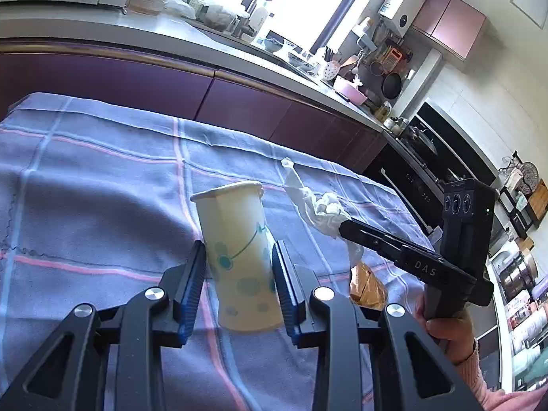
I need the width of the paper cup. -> 3 cm.
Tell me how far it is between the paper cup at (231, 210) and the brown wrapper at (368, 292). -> 27 cm.
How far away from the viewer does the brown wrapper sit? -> 27 cm.
